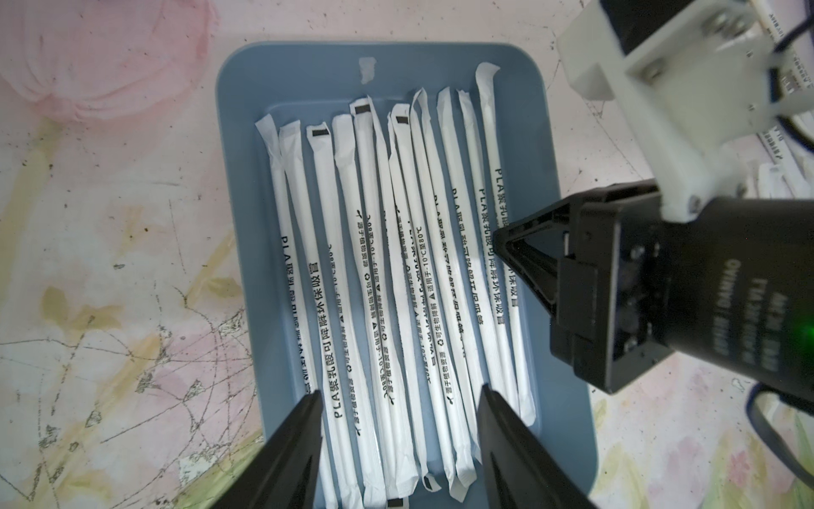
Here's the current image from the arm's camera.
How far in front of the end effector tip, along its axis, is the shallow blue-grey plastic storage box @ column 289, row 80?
The axial distance from the jaws to the shallow blue-grey plastic storage box is 125 mm.
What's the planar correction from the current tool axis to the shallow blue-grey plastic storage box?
To aim the arm at the shallow blue-grey plastic storage box, jog it 65 mm to the left and 95 mm up.
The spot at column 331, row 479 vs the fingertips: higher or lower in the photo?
In the photo, the spot at column 331, row 479 appears lower than the fingertips.
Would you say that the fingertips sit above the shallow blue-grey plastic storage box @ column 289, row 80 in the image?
No.
